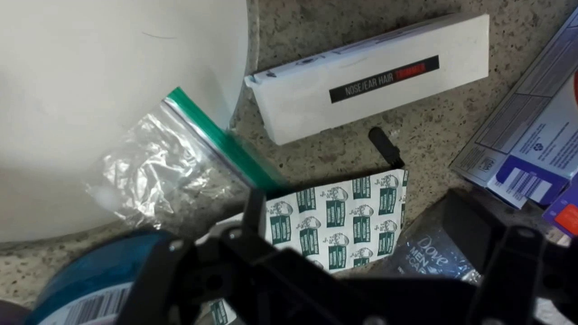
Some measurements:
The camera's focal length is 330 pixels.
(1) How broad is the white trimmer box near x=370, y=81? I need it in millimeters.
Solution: 46 mm.
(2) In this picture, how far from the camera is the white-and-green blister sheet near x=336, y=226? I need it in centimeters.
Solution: 28.4 cm.
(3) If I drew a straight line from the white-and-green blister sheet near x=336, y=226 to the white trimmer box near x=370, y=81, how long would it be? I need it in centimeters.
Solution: 13.1 cm.
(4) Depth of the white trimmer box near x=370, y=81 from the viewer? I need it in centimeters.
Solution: 20.6 cm.
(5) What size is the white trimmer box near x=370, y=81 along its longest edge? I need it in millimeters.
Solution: 157 mm.
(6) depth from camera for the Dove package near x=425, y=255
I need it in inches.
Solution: 11.6 in.
